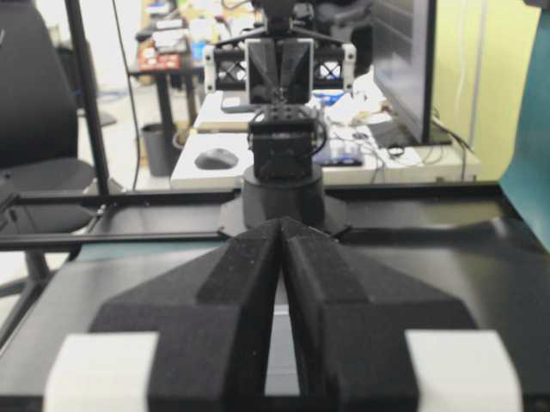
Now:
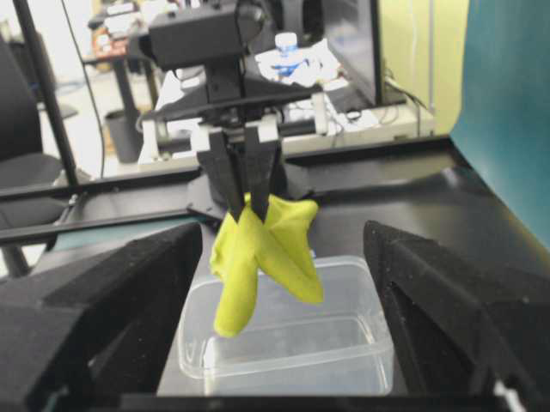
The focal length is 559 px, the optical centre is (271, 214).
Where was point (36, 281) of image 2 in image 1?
on the gripper
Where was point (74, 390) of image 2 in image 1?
on the gripper
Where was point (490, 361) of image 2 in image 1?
on the gripper
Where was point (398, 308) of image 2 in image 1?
on the gripper
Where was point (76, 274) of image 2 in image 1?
on the gripper
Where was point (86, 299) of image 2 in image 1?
on the gripper
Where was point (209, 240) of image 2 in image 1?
hidden
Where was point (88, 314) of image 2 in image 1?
on the gripper
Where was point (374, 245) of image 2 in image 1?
on the gripper
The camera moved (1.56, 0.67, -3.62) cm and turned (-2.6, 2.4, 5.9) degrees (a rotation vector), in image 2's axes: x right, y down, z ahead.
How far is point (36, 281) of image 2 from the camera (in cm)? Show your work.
Same point in image 1: it moves with the camera, so can't triangulate
Estimated depth: about 9.8 cm
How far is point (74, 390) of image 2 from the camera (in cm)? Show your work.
Same point in image 1: it moves with the camera, so can't triangulate
Estimated depth: about 8.3 cm
